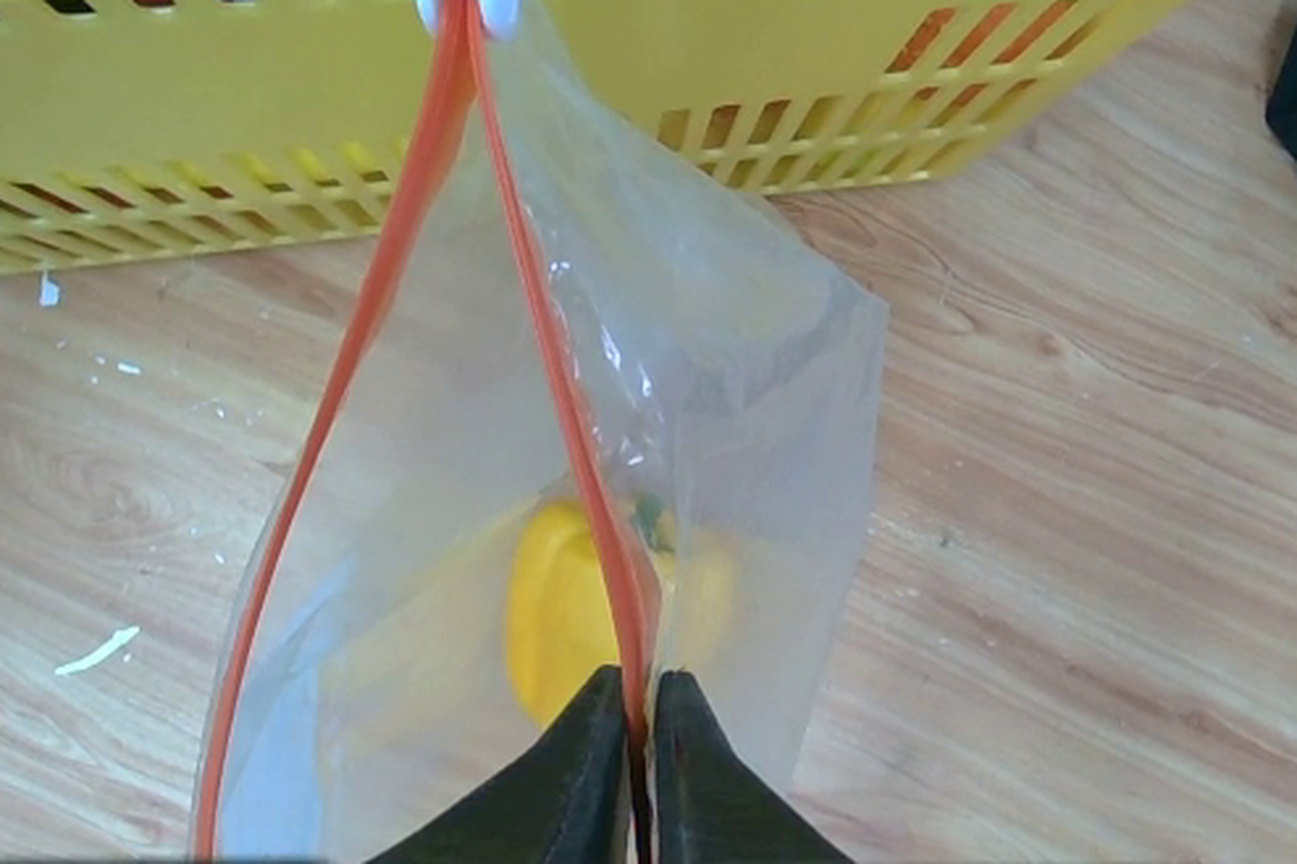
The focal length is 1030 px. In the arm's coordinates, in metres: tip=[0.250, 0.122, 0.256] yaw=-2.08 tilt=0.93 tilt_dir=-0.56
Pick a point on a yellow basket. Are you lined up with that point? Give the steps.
Yellow basket: pixel (74, 103)
Going straight down, the gripper lands at: (623, 652)
Error right in the picture ≈ -0.140 m
Error up in the picture ≈ 0.140 m
Picture right, in the arm's axes = (cos(yaw), sin(yaw)) = (cos(-2.08), sin(-2.08)) = (-0.487, -0.873)
Picture up, in the arm's axes = (-sin(yaw), cos(yaw)) = (0.873, -0.487)
Move = error right · picture right + error up · picture up = -0.140 · (-0.487, -0.873) + 0.140 · (0.873, -0.487) = (0.190, 0.054) m
Target = tip + move = (0.250, 0.122) + (0.190, 0.054) = (0.440, 0.176) m
Distance to move = √(0.190² + 0.054²) = 0.198 m
Lined up (within 0.02 m)? 0.198 ≥ 0.02, so no
